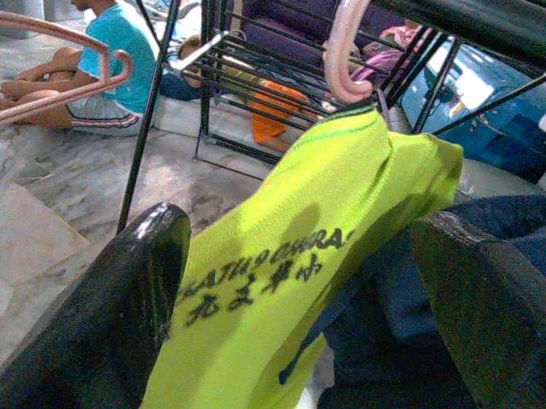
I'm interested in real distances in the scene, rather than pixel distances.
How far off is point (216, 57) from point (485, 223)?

87.8 cm

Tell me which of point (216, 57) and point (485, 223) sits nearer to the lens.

point (485, 223)

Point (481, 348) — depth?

7.3 cm

